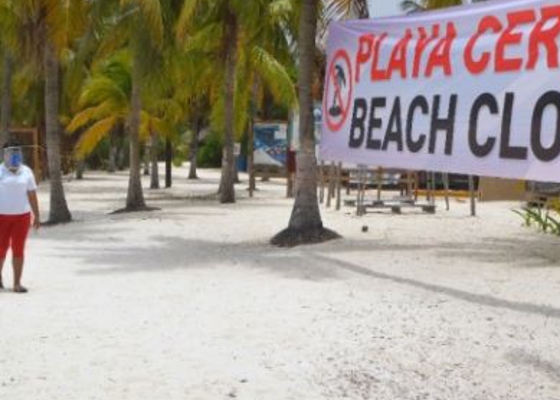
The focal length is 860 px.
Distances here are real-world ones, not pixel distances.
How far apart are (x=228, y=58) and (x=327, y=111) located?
33.8 feet

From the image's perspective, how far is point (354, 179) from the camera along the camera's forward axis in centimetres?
2203

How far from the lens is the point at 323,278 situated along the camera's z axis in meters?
9.75

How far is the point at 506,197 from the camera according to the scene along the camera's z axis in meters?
23.0

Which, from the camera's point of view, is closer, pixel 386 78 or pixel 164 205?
pixel 386 78

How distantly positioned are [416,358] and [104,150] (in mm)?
44246

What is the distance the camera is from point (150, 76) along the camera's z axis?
21.8m

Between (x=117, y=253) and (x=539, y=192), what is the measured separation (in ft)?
37.2

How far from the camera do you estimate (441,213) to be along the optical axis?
18.4 metres

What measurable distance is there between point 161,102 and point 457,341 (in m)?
24.1

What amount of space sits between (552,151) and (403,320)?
2043 millimetres

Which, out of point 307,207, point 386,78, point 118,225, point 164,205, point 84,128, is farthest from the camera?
point 84,128

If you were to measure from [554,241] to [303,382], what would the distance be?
800 centimetres

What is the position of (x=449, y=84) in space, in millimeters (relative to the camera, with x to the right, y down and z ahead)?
(1823, -1238, 9336)

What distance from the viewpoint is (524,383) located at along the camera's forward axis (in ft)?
18.3

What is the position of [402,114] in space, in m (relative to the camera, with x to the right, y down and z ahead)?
(1.43, -0.99, 10.12)

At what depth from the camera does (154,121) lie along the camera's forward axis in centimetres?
3132

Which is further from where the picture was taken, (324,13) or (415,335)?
(324,13)

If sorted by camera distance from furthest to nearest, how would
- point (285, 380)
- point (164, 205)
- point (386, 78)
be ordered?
point (164, 205) → point (386, 78) → point (285, 380)

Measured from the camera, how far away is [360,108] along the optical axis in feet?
35.9

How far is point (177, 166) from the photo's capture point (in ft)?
184

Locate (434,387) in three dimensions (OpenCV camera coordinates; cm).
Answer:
(100, 122, 550)

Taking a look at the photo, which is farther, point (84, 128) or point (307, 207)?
point (84, 128)
